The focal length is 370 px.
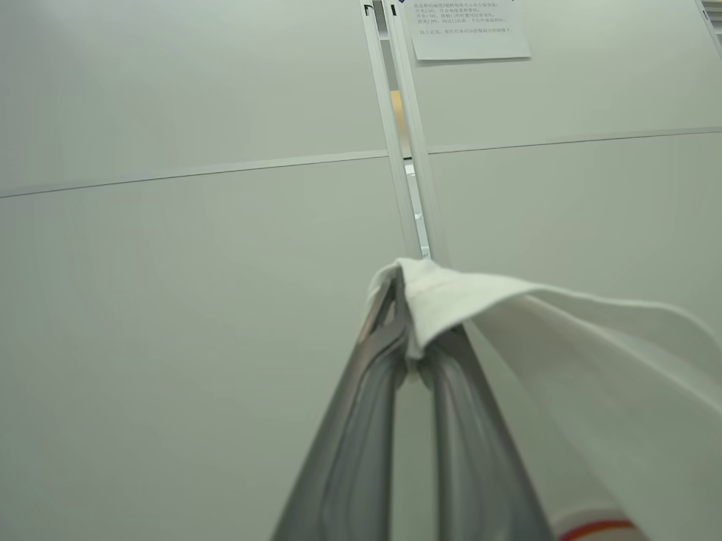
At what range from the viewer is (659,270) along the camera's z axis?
0.593m

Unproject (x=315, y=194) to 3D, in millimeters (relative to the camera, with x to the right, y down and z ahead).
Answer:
(-73, -126, 612)

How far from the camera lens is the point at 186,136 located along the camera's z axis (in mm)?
628

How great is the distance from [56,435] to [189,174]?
418mm

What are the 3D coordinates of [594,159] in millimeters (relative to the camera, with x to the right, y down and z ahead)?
(438, -209, 633)

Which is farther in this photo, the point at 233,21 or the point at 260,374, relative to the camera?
the point at 233,21

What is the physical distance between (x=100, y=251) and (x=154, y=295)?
0.367 ft

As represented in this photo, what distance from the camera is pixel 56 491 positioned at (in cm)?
52.1

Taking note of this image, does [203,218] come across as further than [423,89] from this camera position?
No

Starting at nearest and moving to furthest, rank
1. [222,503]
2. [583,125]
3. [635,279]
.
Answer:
[222,503], [635,279], [583,125]

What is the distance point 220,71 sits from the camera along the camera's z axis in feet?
2.133

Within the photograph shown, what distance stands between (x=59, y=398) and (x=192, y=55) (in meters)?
0.583

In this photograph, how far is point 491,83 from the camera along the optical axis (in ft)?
2.165

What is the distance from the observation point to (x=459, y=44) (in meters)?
0.672

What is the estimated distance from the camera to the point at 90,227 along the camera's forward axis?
59.6cm

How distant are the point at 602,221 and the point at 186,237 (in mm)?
706

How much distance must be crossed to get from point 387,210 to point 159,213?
1.186 ft

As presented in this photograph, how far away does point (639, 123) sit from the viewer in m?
0.650

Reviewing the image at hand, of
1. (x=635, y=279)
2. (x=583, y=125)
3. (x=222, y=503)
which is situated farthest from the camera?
(x=583, y=125)

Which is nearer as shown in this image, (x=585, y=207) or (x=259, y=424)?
(x=259, y=424)

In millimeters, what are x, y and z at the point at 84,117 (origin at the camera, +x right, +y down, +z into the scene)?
(-457, -254, 630)

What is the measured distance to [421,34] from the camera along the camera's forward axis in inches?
26.52

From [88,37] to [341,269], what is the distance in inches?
24.15
